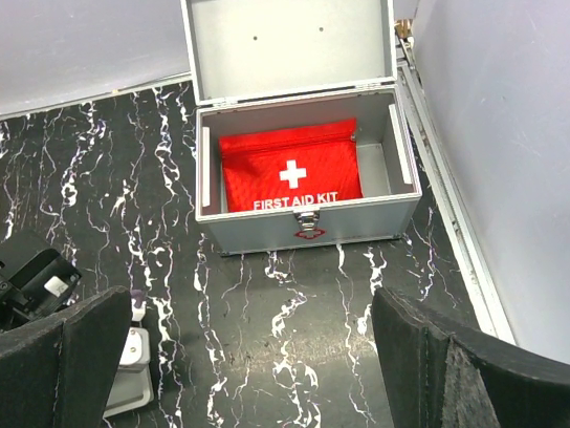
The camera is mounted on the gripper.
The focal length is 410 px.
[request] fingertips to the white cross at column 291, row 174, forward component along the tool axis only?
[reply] 34.3 centimeters.
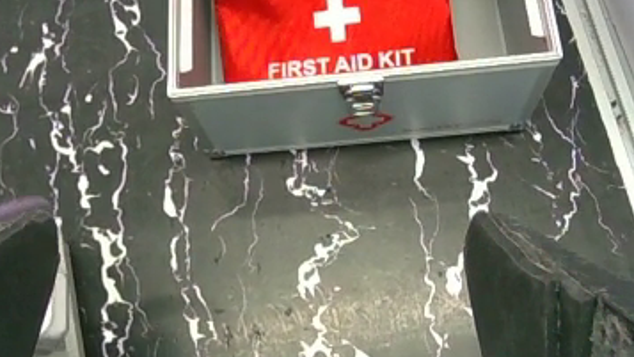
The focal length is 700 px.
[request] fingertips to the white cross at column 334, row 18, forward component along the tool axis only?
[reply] 33.6 centimeters.
